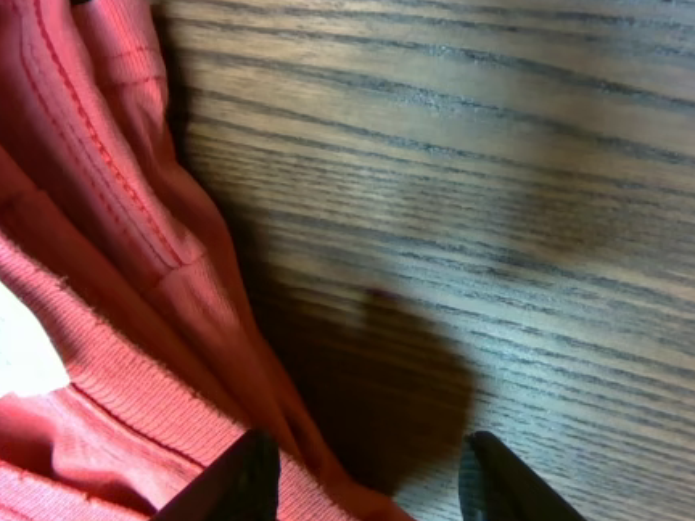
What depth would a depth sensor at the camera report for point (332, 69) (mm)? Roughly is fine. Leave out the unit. 114
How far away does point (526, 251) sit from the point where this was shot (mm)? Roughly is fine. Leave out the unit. 115
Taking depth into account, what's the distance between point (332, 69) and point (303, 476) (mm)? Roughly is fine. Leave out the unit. 86
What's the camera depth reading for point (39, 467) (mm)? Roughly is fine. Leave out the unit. 112
